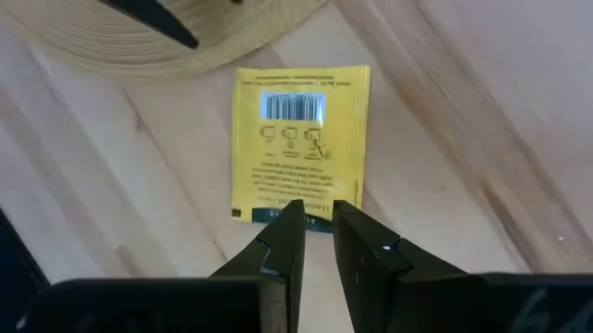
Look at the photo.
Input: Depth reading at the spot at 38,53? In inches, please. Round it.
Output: 7 in
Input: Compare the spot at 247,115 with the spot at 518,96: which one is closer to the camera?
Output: the spot at 518,96
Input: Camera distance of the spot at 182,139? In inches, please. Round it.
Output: 6 in
